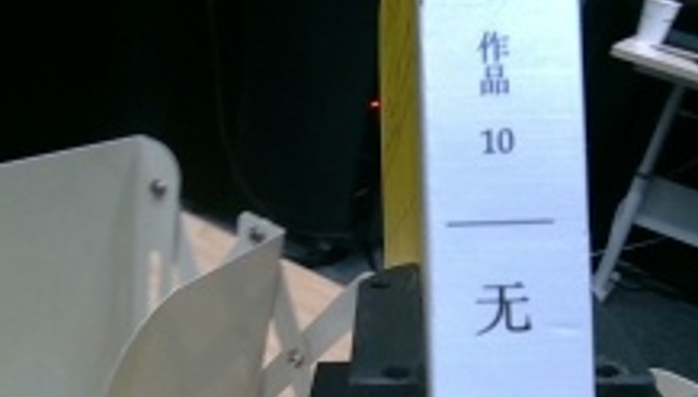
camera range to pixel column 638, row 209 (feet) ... 6.2
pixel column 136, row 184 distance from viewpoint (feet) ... 1.1
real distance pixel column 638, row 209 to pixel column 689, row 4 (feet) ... 1.8
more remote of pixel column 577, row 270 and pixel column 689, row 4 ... pixel column 689, row 4
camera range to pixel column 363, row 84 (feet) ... 5.5
